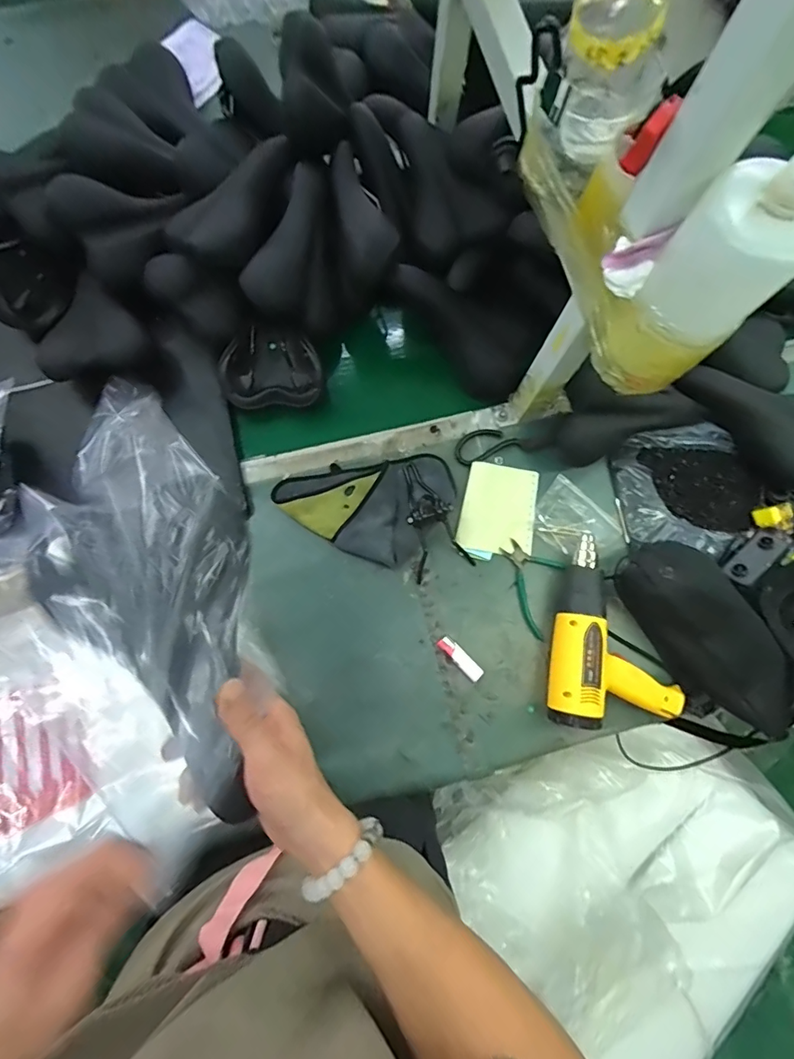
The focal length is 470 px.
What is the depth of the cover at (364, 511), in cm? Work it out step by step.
Endpoints: (275, 505), (452, 474)
Real span ≈ 27.7 cm
Span in the image = √((452 − 275)² + (505 − 474)²) = 180 px
Distance from the camera = focal length × real span ÷ span in the image = 470 × 27.7 ÷ 180 = 72.3 cm
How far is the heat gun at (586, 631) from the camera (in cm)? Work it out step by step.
Endpoints: (581, 538), (682, 713)
Real span ≈ 29.3 cm
Span in the image = √((682 − 581)² + (713 − 538)²) = 202 px
Distance from the camera = focal length × real span ÷ span in the image = 470 × 29.3 ÷ 202 = 68.2 cm
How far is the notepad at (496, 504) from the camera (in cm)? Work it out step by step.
Endpoints: (487, 462), (487, 560)
Real span ≈ 15.5 cm
Span in the image = 560 − 462 = 98 px
Distance from the camera = focal length × real span ÷ span in the image = 470 × 15.5 ÷ 98 = 74.3 cm
